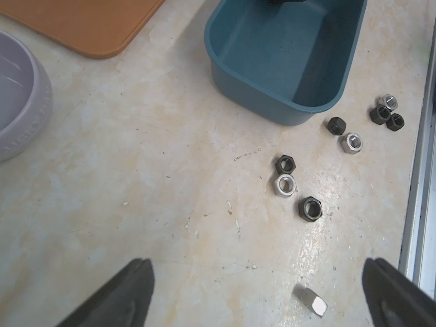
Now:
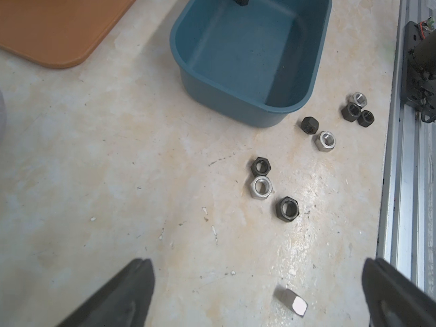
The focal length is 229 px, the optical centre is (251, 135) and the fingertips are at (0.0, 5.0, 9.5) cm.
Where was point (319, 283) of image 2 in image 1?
[339, 285]
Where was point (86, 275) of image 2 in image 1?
[117, 255]
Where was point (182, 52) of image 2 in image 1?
[215, 47]
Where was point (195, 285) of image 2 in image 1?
[217, 275]
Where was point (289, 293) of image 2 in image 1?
[309, 293]
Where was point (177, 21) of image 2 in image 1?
[212, 15]
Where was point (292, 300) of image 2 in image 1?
[312, 299]
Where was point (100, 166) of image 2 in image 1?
[133, 154]
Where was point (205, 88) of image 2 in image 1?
[235, 83]
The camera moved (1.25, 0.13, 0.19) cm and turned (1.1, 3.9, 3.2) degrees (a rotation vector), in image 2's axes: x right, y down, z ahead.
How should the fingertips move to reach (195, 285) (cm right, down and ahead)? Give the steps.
In image 1: (217, 275)
Lens distortion: small
Without the rotation = (217, 275) rotated by (-1.1, -3.9, -3.2) degrees = (209, 285)
Shift in x = 209 - 195 = 14 px
Pixels from centre = 209 - 251 = -42 px
Depth = (focal length × move right - pixels from centre × move ahead) / shift = (229 × 1.25 - (-42) × 0.19) / 14 = (286.25 - (-7.98)) / 14 = 294.23 / 14 = 21.0 cm
Right of the camera ≈ -5.1 cm
Down from the camera ≈ 12.9 cm
From the fingertips = (right, down, depth) - fingertips = (-5.1, 12.9, 21.0) - (0.0, 5.0, 9.5) = (-5.1, 7.9, 11.5) cm
Between the fingers? no
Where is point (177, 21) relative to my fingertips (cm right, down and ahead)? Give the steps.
In image 1: (212, 15)
Lens distortion: small
Without the rotation = (212, 15) rotated by (-1.1, -3.9, -3.2) degrees = (190, 22)
Shift in x = 190 - 177 = 13 px
Pixels from centre = 190 - 251 = -61 px
Depth = (focal length × move right - pixels from centre × move ahead) / shift = (229 × 1.25 - (-61) × 0.19) / 13 = (286.25 - (-11.59)) / 13 = 297.84 / 13 = 22.9 cm
Right of the camera ≈ -7.4 cm
Down from the camera ≈ -10.7 cm
From the fingertips = (right, down, depth) - fingertips = (-7.4, -10.7, 22.9) - (0.0, 5.0, 9.5) = (-7.4, -15.7, 13.4) cm
Between the fingers? no
